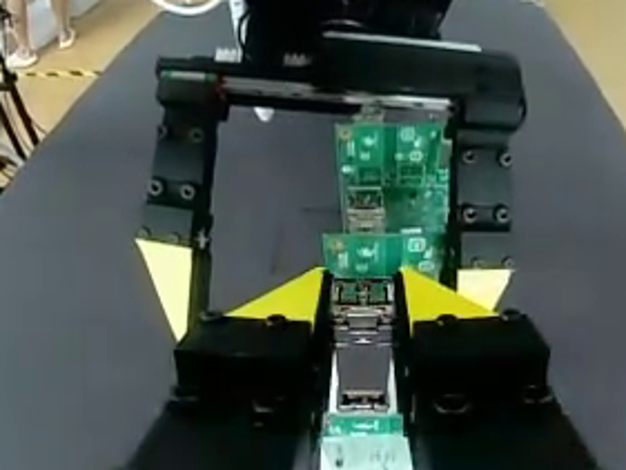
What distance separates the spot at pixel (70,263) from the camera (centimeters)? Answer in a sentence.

The spot at pixel (70,263) is at a depth of 38.9 cm.

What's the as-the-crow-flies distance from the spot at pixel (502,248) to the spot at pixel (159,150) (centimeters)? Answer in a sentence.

Measured point to point, the spot at pixel (502,248) and the spot at pixel (159,150) are 12.8 cm apart.

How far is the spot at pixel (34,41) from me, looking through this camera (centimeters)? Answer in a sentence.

The picture puts the spot at pixel (34,41) at a depth of 249.1 cm.

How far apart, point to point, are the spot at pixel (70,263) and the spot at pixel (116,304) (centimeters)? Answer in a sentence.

The distance from the spot at pixel (70,263) to the spot at pixel (116,304) is 7.2 cm.

